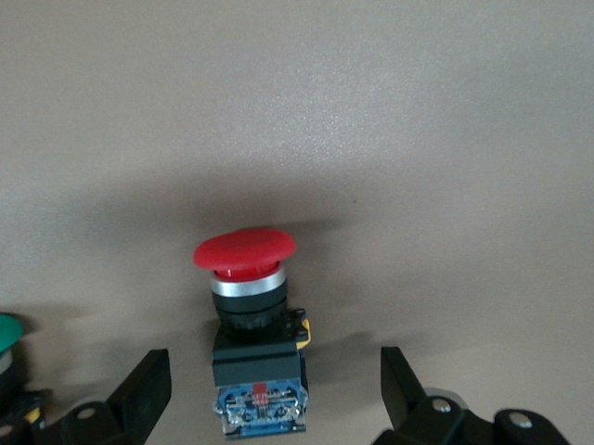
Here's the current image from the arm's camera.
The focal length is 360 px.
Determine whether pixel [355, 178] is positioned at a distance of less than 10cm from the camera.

No.

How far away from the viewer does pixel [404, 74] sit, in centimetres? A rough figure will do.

Approx. 15cm.

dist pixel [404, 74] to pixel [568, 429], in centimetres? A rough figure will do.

Approx. 19cm.

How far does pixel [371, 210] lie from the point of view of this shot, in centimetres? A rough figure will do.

Approx. 16cm.

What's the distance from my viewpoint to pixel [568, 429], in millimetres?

Approx. 179mm.

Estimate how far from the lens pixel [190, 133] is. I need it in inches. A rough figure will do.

Approx. 6in.

